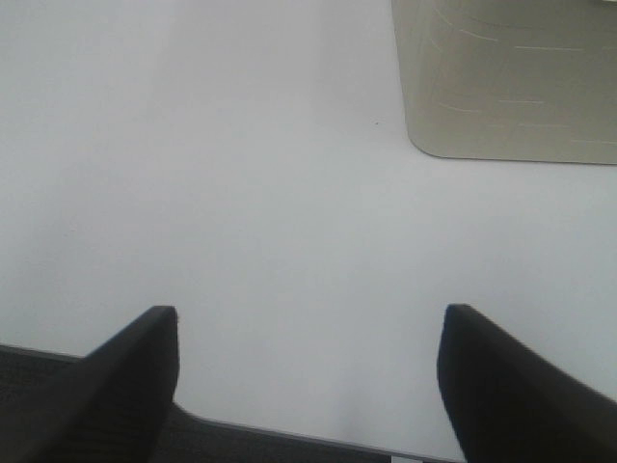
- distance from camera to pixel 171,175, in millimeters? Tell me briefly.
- Pixel 171,175 is at a depth of 401 mm.
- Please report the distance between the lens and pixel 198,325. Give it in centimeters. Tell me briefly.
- The distance from the camera to pixel 198,325 is 33.3 cm.
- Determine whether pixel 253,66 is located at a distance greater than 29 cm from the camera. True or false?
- true
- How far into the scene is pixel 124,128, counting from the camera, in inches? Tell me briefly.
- The camera sees pixel 124,128 at a depth of 16.7 in.
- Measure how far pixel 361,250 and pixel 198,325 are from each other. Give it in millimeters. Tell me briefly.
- The actual distance between pixel 361,250 and pixel 198,325 is close to 132 mm.
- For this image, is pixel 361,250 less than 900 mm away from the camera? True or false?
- true
